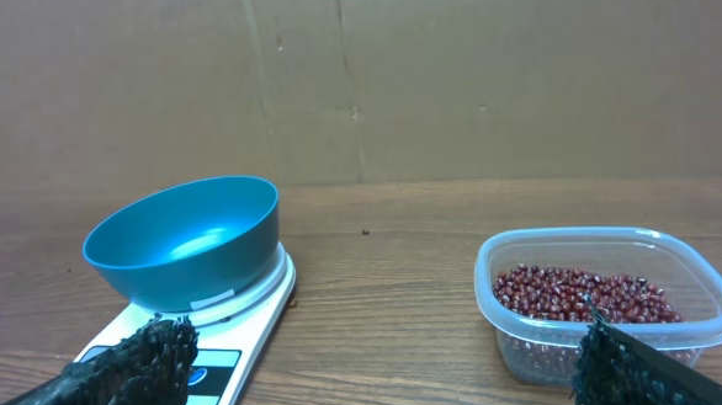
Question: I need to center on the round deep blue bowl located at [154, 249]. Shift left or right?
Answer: left

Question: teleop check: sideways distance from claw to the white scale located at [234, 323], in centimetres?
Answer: left: 13.7

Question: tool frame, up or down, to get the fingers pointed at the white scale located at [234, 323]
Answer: down

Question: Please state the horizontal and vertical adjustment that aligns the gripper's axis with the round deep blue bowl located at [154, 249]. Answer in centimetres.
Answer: left: 24.6, down: 14.9

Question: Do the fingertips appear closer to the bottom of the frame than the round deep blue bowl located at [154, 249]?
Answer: yes

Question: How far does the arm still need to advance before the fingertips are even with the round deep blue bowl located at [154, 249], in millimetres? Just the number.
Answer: 277

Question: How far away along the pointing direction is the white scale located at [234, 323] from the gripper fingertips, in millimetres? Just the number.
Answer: 196

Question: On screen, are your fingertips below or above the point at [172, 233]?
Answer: below

